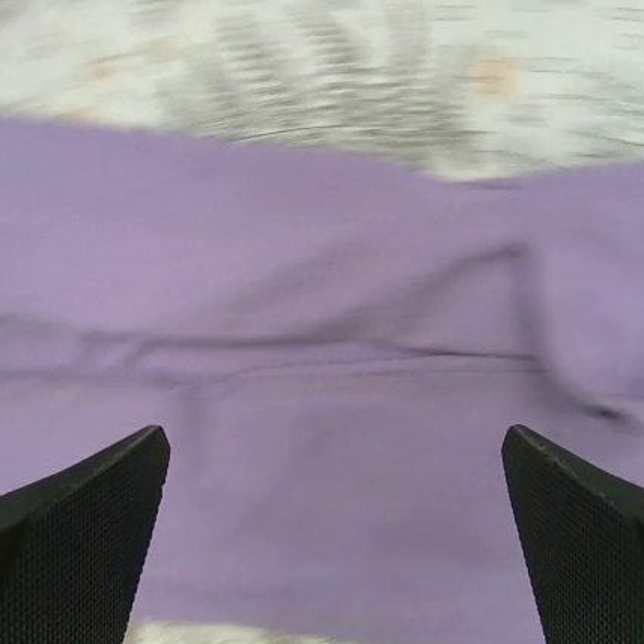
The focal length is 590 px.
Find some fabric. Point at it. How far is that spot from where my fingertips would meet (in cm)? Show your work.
Where the fingertips would meet: pixel (333, 439), depth ≈ 14.9 cm
Fabric: pixel (333, 325), depth ≈ 26.2 cm
Forward = object depth − fingertip depth = 26.2 − 14.9 = 11.3 cm
Right of the fingertips ≈ -0.1 cm
Down from the fingertips ≈ -3.6 cm
Straight-line distance = √(forward² + right² + down²) = √(11.3² + (-0.1)² + (-3.6)²) = 11.9 cm
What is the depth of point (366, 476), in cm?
26.7
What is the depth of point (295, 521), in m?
0.277
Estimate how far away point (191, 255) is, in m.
0.272
